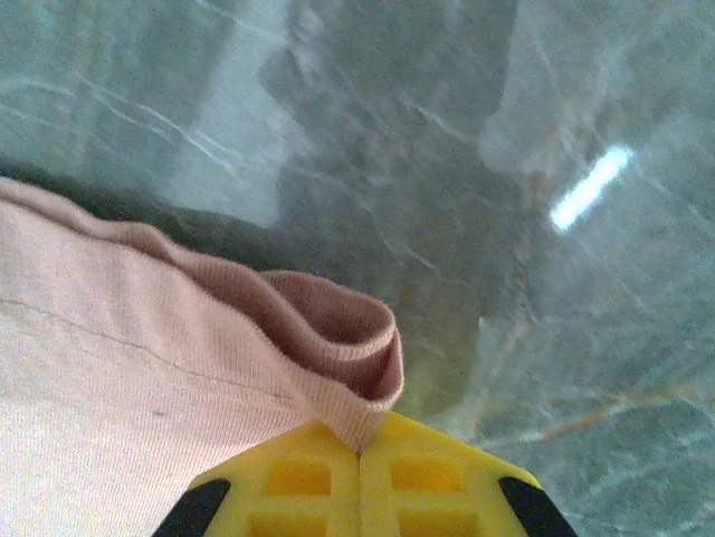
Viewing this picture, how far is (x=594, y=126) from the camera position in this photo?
6.4 centimetres

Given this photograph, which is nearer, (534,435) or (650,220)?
(650,220)

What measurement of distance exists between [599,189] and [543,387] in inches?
1.59

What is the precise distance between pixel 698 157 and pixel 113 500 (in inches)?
5.79

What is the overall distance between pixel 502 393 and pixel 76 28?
0.096 meters

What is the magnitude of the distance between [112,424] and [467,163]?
9.4cm

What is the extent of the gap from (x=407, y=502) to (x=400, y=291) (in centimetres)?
3.4

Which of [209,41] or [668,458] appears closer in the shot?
[209,41]

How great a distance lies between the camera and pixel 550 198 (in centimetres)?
7.0

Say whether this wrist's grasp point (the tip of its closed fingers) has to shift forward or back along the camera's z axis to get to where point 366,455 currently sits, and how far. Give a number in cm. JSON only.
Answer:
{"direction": "back", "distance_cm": 2.3}

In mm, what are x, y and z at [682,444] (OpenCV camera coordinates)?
(66, 37, 90)

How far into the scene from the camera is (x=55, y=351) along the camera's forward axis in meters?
0.089

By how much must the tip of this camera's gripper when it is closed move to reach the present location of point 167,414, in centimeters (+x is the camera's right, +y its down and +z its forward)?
(-4.2, -0.3, 0.0)

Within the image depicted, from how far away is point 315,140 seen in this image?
2.71 inches

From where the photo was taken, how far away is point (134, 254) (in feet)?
0.251

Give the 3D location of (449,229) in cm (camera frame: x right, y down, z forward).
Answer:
(1.5, -0.6, 7.3)

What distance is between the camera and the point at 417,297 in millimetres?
80

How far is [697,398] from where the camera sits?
0.276 ft

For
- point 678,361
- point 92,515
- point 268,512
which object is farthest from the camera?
point 92,515

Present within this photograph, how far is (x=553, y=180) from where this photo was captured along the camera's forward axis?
68 mm

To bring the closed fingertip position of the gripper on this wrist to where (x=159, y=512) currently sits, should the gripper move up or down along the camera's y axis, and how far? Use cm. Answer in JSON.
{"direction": "down", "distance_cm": 2.9}

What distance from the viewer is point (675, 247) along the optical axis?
0.233 ft

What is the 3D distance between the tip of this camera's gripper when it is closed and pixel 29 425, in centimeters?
8.0

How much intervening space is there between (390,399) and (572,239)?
4.1cm

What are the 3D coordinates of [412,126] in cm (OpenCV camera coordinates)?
(0.8, -2.1, 6.7)

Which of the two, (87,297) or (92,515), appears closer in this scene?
(87,297)

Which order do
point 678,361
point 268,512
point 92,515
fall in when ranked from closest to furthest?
point 268,512 → point 678,361 → point 92,515
